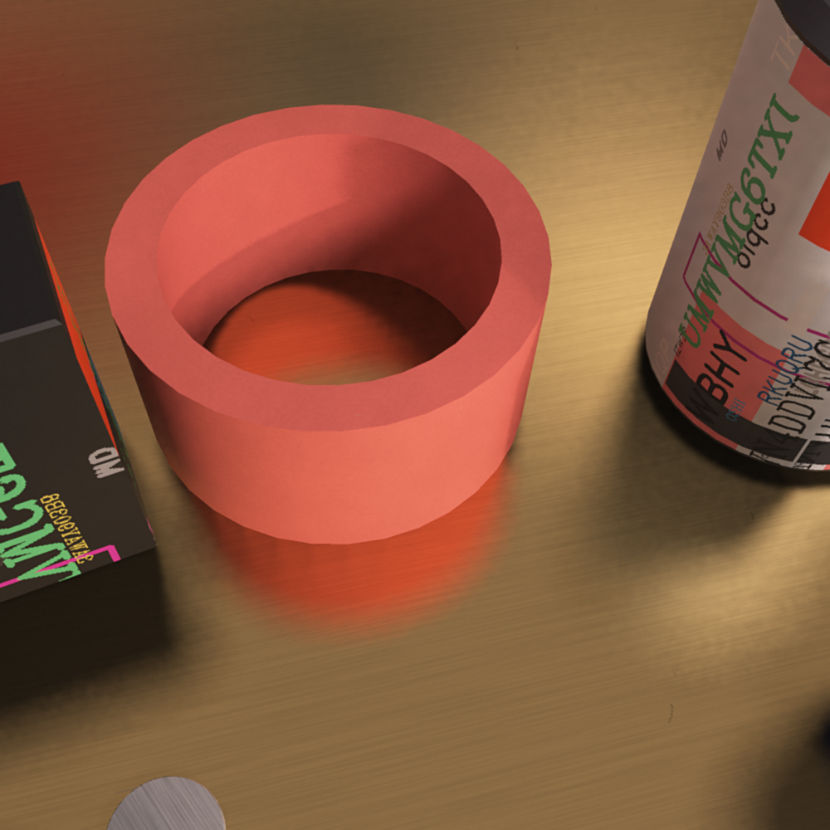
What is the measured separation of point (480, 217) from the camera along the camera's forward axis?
0.745 feet

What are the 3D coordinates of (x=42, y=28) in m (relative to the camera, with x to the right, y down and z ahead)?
(-0.129, -0.134, 0.333)

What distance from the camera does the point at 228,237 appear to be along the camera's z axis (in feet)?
0.804

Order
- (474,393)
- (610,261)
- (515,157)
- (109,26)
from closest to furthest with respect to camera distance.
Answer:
(474,393) < (610,261) < (515,157) < (109,26)

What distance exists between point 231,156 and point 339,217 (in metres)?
0.038

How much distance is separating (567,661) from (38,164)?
21.5cm

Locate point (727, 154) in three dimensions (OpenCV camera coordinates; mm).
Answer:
(64, -53, 195)

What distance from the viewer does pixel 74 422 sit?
17.6cm

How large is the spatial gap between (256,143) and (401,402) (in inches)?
3.28

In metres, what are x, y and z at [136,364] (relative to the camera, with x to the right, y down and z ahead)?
(-0.058, -0.010, 0.199)

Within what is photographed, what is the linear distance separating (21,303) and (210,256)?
89 mm

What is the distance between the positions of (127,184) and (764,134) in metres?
0.189

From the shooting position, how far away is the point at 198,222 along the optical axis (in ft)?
0.758

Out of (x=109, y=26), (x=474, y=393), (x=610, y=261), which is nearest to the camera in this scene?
(x=474, y=393)

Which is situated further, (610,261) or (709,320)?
(610,261)

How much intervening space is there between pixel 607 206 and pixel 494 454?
10.5 centimetres

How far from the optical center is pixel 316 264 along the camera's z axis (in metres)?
0.270

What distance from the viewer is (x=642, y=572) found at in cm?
22.3

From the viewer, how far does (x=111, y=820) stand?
0.613 feet

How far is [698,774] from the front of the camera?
19.7 centimetres

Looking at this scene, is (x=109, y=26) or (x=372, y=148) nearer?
(x=372, y=148)

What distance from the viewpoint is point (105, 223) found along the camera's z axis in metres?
0.281

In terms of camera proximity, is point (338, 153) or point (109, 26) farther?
point (109, 26)
